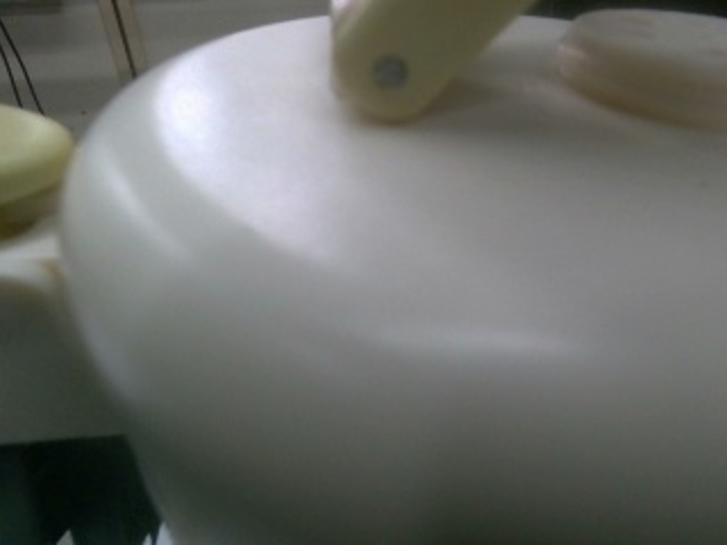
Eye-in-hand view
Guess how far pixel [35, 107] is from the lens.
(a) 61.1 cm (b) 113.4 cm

(b) 113.4 cm

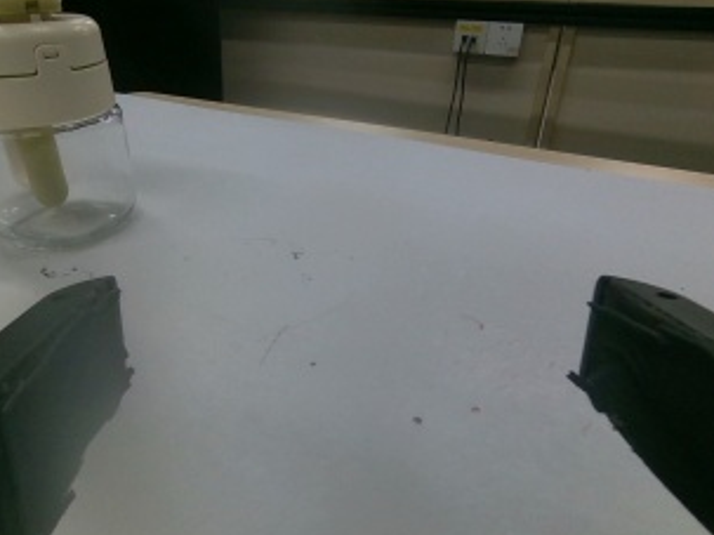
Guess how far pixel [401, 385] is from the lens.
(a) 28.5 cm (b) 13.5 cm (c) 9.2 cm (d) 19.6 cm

(d) 19.6 cm

